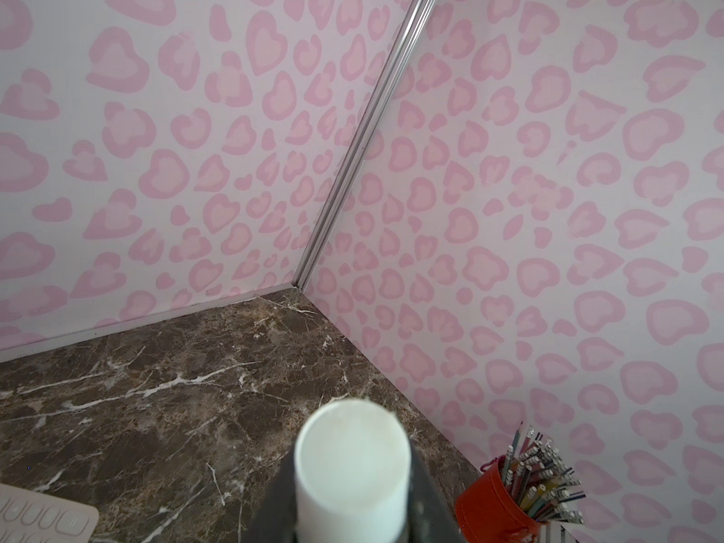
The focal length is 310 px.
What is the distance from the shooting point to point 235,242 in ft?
2.060

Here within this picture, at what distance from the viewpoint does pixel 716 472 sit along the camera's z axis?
51.5 cm

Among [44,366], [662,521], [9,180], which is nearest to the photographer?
[9,180]

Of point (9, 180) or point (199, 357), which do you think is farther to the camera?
point (199, 357)

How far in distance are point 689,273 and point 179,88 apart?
31.23 inches

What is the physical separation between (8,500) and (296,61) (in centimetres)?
61.8

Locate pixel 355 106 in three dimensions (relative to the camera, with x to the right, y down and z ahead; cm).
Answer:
(-1.5, -33.6, 68.1)

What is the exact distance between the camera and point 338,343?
28.89 inches

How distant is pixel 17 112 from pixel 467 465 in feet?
2.732

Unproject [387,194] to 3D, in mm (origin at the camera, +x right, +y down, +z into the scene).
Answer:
(59, -169, 741)

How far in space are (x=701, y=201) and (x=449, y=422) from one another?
1.901 ft

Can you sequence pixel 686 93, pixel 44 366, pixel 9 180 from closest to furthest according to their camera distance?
pixel 9 180 < pixel 44 366 < pixel 686 93

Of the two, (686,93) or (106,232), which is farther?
(686,93)

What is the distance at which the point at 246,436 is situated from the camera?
1.504 ft

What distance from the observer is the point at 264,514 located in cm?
6.4

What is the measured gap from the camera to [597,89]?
534mm

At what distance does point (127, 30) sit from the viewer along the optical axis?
1.106 feet

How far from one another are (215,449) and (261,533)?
447 millimetres

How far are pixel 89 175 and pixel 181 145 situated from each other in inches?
4.69

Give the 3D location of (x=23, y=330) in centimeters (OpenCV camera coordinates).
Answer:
(-46.9, 7.6, 41.2)

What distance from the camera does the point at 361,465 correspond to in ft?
0.199

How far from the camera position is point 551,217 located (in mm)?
589

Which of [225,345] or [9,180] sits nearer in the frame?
[9,180]
